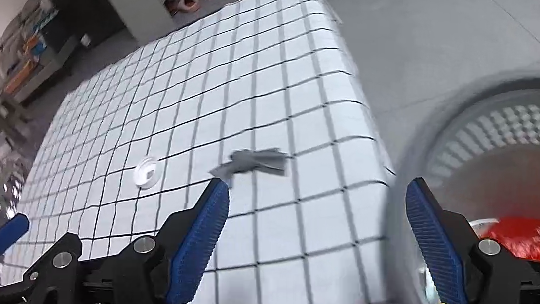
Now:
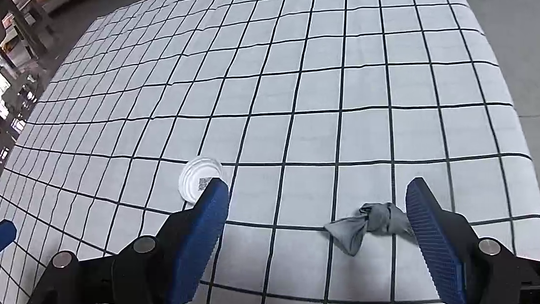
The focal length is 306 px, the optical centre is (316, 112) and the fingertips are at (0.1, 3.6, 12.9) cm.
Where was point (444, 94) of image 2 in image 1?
[292, 78]
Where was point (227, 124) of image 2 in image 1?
[161, 137]
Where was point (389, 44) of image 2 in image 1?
[259, 57]
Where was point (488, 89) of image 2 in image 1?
[325, 66]
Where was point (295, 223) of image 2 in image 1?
[200, 179]
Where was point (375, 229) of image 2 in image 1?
[240, 168]
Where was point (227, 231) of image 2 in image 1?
[163, 196]
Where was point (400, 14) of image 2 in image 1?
[269, 34]
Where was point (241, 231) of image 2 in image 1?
[171, 193]
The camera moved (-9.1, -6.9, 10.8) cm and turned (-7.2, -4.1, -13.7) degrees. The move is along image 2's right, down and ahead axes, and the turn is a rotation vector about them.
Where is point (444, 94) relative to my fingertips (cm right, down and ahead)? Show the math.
In image 1: (292, 78)
Lens distortion: too large to triangulate
Depth: about 22.7 cm
Right of the camera: about 10.1 cm
Down from the camera: about -1.5 cm
Offset = (right, down, depth) - fingertips = (10.1, -1.5, 22.7) - (0.1, 3.6, 12.9) = (10.0, -5.1, 9.8) cm
Between the fingers? no
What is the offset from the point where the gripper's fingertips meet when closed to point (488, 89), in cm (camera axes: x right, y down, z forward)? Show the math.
In image 1: (325, 66)
Lens distortion: too large to triangulate
Depth: about 22.0 cm
Right of the camera: about 13.9 cm
Down from the camera: about -1.9 cm
Offset = (right, down, depth) - fingertips = (13.9, -1.9, 22.0) - (0.1, 3.6, 12.9) = (13.8, -5.5, 9.1) cm
Between the fingers? no
